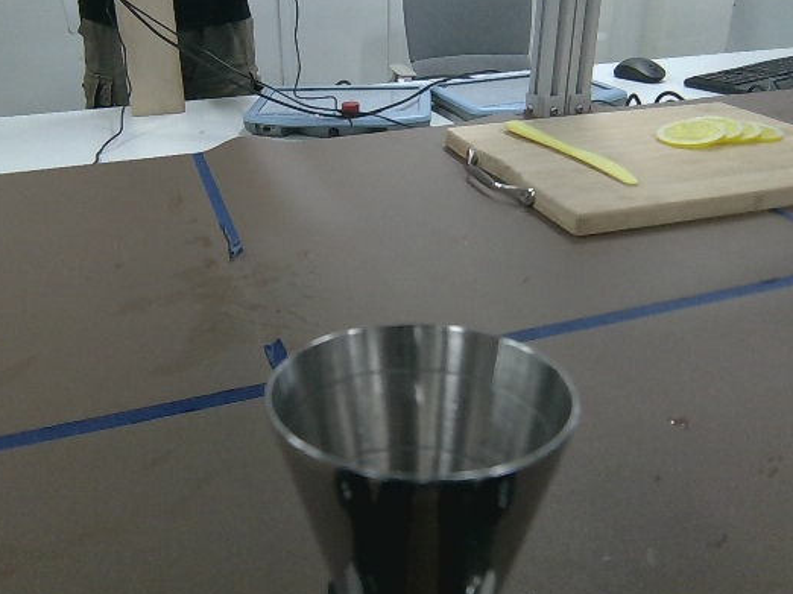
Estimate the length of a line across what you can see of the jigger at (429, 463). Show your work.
Actual span ~ 5.2 cm
Endpoints: (287, 463), (556, 463)
Apparent span = 556 - 287 = 269 px
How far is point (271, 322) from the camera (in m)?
0.403
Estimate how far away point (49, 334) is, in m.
0.396
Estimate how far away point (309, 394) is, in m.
0.162
